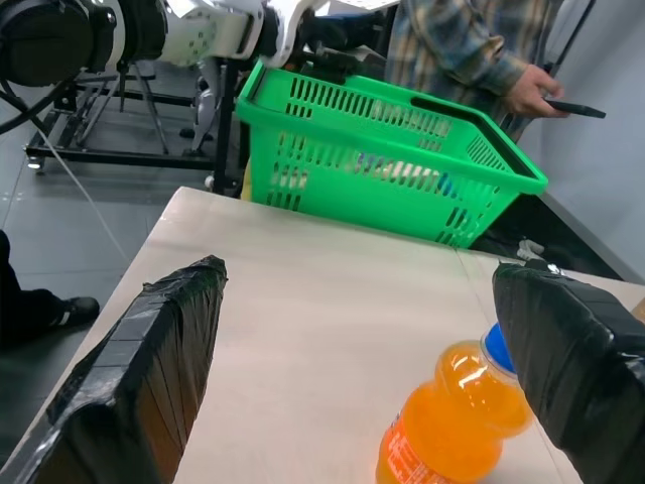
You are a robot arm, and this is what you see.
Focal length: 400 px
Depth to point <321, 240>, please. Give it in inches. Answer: Roughly 19.5 in from the viewpoint.
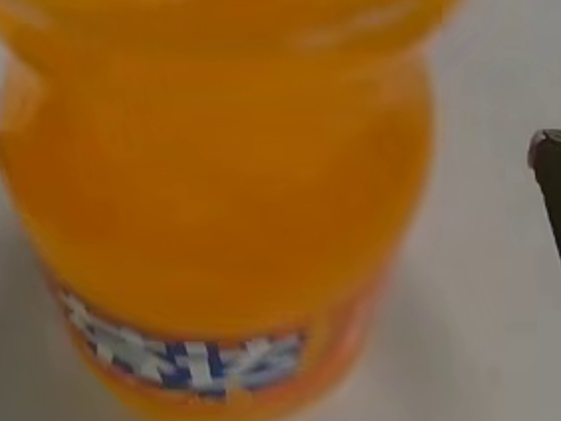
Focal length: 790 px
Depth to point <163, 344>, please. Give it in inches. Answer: Roughly 4.6 in from the viewpoint.
